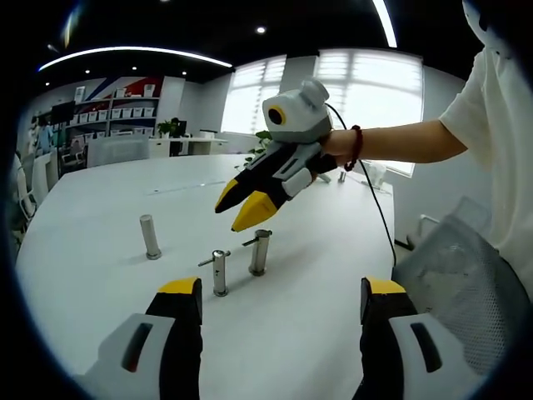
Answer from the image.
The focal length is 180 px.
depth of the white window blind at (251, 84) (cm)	321.7
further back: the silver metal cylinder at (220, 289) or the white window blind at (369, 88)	white window blind
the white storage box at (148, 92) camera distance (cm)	311.7
